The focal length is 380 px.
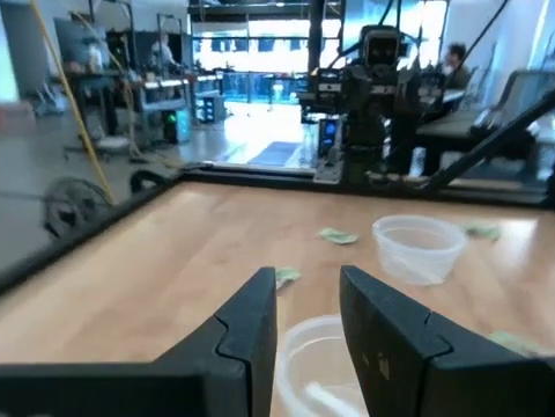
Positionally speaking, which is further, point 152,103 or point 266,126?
point 266,126

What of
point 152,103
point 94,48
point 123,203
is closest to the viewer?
point 123,203

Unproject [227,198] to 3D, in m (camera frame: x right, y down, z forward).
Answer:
(-0.096, -0.019, 0.711)

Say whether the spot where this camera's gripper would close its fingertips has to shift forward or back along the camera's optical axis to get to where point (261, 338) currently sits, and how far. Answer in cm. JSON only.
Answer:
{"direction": "back", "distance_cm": 4.1}

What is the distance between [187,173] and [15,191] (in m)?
3.334

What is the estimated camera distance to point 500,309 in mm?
395

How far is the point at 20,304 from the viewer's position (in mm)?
387

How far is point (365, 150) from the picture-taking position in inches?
29.10

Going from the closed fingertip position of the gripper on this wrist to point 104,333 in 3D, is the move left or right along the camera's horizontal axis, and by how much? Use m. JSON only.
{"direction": "left", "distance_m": 0.171}

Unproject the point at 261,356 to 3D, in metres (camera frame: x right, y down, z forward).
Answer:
(-0.003, 0.028, 0.070)

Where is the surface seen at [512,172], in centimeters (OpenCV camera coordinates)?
(65.0, -10.1, 104.0)

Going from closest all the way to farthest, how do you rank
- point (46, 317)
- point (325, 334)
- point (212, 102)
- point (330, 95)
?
point (325, 334) < point (46, 317) < point (330, 95) < point (212, 102)

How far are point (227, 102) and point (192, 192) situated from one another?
14.185 feet

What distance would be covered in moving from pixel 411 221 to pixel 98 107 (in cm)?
467.0

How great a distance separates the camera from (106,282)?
0.431 metres

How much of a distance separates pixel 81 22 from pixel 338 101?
14.191 ft

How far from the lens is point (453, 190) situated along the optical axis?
2.418ft

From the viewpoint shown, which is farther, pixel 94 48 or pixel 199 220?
pixel 94 48

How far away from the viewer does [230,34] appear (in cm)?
459.0

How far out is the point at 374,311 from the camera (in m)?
0.079

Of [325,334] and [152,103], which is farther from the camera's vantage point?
[152,103]

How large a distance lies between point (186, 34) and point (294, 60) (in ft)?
4.462

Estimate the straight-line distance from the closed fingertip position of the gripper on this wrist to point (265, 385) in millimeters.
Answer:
38

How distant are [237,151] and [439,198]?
11.577 ft

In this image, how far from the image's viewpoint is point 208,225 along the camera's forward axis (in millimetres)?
590

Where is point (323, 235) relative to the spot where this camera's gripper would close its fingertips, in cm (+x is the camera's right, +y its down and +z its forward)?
(5.9, 2.0, 44.9)

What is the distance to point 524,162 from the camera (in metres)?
1.027
